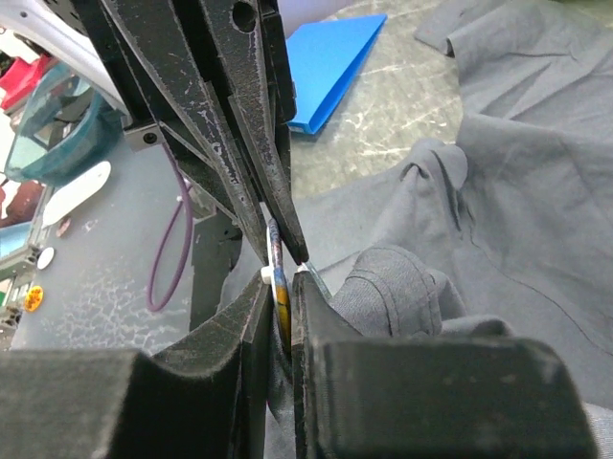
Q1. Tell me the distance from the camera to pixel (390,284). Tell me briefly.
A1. Around 20.9 cm.

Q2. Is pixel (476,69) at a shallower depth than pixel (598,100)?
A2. Nope.

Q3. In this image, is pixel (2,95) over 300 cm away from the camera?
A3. Nope.

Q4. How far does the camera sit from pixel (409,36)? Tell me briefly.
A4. Close to 53.9 cm.

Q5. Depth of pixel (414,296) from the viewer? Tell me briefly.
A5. Roughly 21.1 cm from the viewpoint.

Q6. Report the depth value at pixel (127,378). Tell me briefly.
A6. Roughly 3.6 cm.

